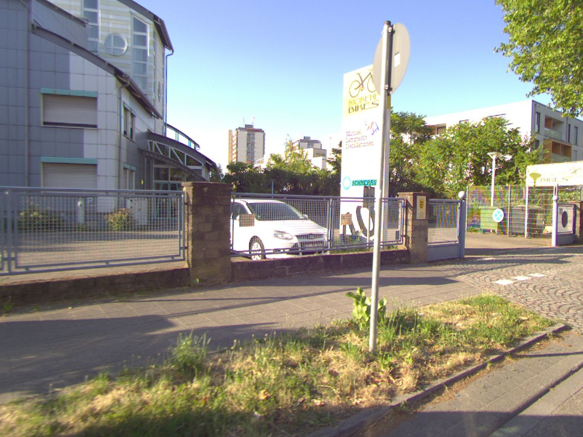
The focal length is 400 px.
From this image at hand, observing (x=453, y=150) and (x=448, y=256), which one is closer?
(x=448, y=256)

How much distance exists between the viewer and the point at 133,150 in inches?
967

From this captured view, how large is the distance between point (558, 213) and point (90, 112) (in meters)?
21.0

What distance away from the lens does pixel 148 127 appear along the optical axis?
29.1 m

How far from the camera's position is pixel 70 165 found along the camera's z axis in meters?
20.3

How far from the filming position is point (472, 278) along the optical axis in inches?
294

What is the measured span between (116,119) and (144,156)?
5.35 m

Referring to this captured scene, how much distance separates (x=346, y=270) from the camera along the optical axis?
7863 millimetres

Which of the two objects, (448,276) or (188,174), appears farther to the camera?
(188,174)

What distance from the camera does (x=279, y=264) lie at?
23.2ft

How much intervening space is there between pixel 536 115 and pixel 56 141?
1757 inches

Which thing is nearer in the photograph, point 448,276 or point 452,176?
point 448,276

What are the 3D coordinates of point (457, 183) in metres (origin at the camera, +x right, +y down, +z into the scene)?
(10.68, -2.13, 24.93)

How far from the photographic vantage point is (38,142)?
19.8 m

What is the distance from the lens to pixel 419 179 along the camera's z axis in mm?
31087

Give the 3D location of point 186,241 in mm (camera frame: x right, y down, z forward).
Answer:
(-1604, 338, 6292)

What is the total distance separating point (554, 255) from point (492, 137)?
14.7 m

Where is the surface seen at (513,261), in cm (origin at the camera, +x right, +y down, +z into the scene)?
(551, 103, 957)

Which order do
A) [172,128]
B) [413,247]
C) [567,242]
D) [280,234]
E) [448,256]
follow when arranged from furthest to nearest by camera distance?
1. [172,128]
2. [567,242]
3. [448,256]
4. [413,247]
5. [280,234]

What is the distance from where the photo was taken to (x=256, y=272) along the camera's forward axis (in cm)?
682

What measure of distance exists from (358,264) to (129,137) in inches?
757

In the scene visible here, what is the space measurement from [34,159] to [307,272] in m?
17.9

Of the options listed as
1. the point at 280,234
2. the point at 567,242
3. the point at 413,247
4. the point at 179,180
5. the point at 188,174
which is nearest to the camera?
the point at 280,234
